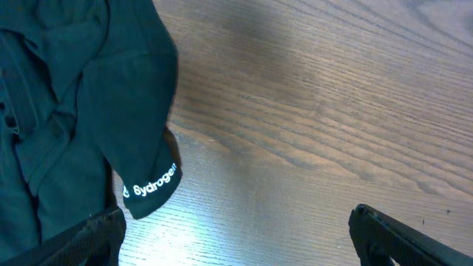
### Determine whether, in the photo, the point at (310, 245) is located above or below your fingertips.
below

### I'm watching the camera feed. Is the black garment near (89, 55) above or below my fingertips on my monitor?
above

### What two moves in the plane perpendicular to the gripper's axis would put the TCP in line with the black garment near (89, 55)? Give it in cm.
15.2 cm to the left and 3.7 cm up

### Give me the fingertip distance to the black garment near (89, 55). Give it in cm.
24.1 cm

